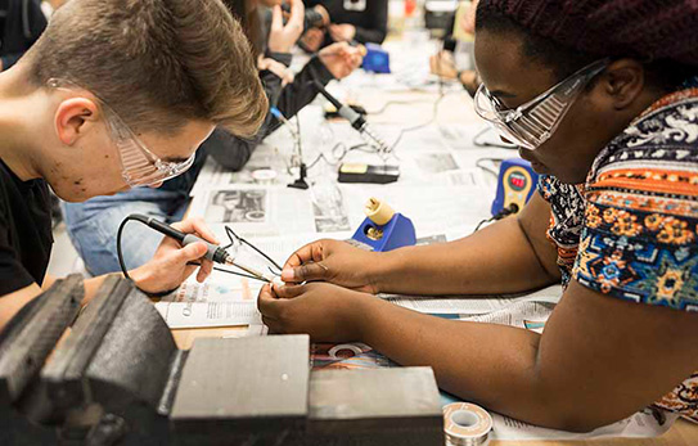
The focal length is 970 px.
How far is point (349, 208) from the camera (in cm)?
138.8
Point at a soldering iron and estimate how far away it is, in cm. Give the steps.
Location: (185, 240)
Edge pixels: (121, 225), (275, 275)
Size in pixels = √((275 - 121)² + (275 - 225)²) = 162 px
Physical size ≈ 18.7 cm
Distance = focal length · physical size / size in pixels = 970 · 18.7 / 162 = 112.0 cm
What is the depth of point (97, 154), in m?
0.978
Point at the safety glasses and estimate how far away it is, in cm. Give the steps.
Location: (133, 148)
Edge pixels: (50, 79), (166, 180)
Size in pixels = √((166 - 50)² + (180 - 79)²) = 154 px
Physical size ≈ 15.8 cm
Distance = focal length · physical size / size in pixels = 970 · 15.8 / 154 = 99.5 cm
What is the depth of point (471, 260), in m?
1.137
